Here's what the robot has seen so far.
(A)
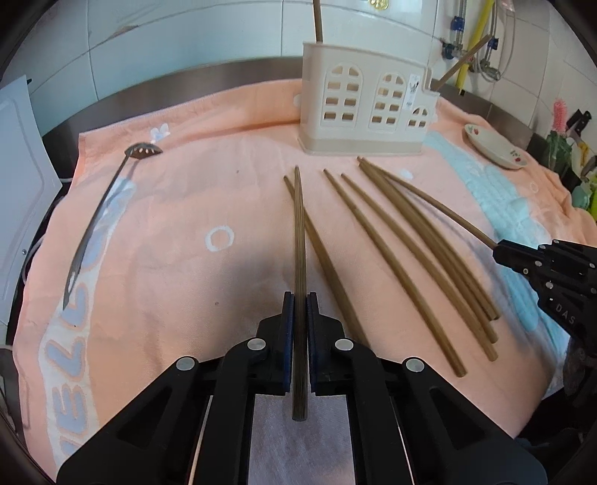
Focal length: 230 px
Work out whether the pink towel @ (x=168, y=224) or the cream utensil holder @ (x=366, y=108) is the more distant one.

The cream utensil holder.

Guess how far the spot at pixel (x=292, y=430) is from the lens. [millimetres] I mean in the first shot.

Approximately 95 millimeters.

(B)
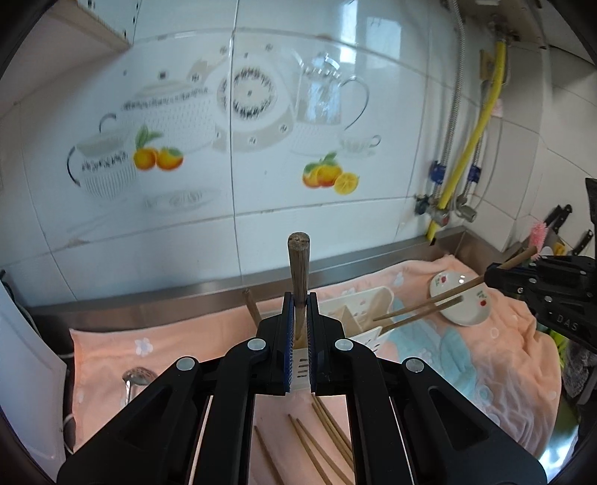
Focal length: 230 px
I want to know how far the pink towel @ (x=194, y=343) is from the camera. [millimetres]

Approximately 331 millimeters.

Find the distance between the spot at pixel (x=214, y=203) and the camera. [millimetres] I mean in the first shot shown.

Approximately 207 millimeters.

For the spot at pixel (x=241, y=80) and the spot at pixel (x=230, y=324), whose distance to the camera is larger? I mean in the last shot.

The spot at pixel (x=230, y=324).

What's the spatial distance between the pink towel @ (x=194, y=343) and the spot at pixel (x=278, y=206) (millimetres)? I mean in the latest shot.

Approximately 267 millimeters.

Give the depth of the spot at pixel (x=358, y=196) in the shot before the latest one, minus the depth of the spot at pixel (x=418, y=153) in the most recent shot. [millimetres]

-149 millimeters.

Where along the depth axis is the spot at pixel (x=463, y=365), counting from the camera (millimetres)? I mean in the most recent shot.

Approximately 324 millimeters.

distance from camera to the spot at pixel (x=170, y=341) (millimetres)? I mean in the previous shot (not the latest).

Approximately 121 millimeters.

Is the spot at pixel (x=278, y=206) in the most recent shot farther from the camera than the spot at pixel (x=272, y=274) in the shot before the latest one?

Yes.

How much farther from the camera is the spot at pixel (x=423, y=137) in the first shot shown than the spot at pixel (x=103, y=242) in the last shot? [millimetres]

48 millimeters.

